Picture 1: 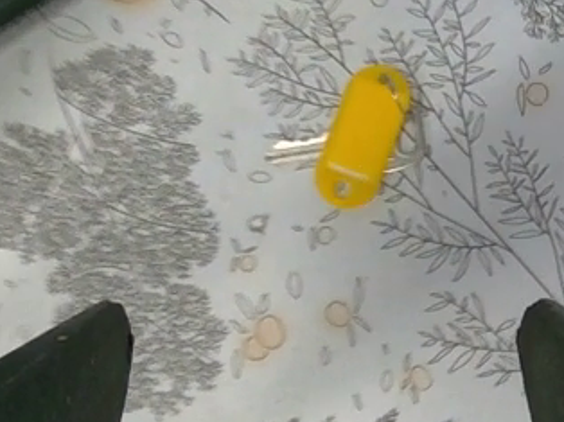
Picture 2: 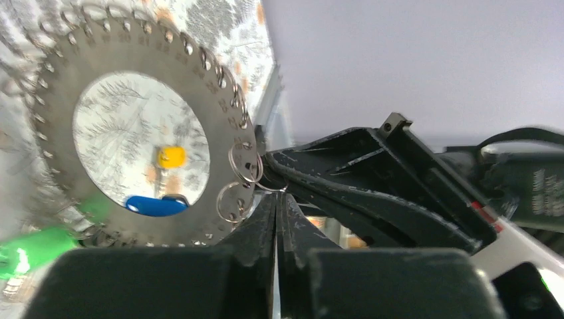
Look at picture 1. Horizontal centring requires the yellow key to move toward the left.
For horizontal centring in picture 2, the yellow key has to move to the right.
